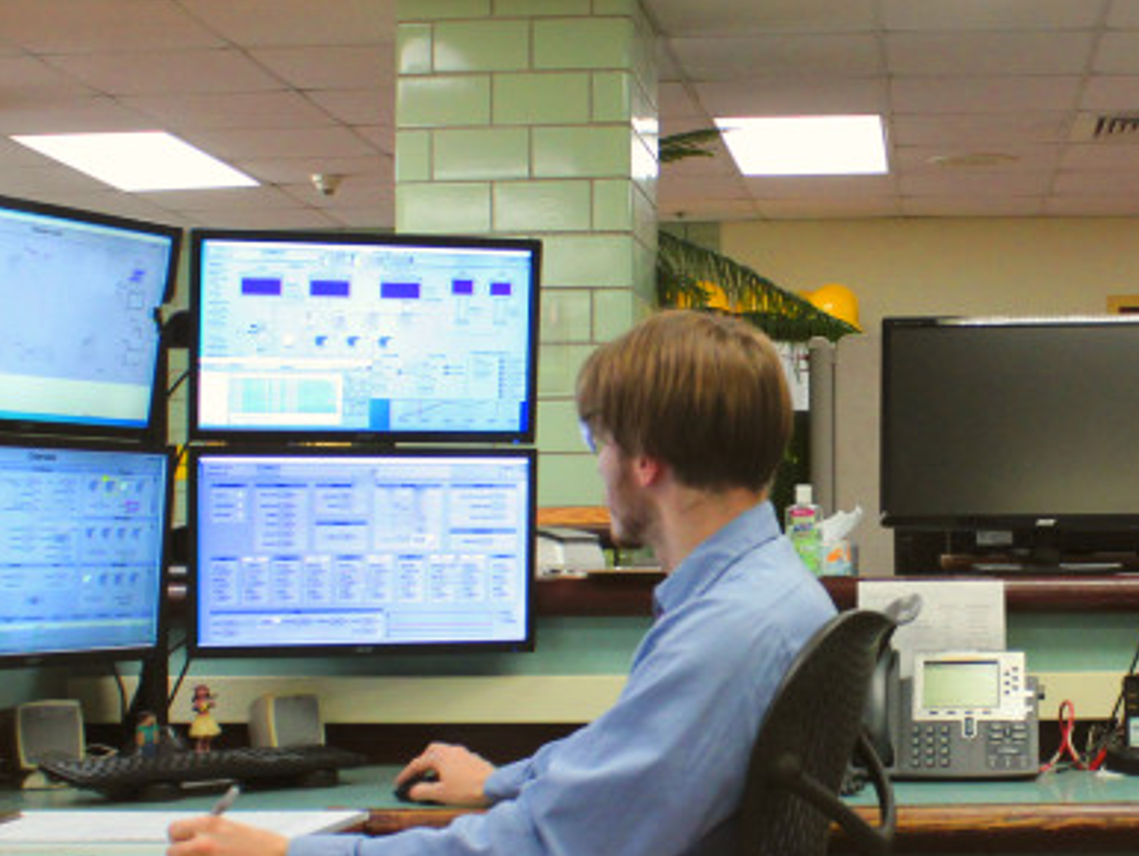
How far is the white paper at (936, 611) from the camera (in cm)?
227.0
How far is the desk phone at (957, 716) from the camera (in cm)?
211.7
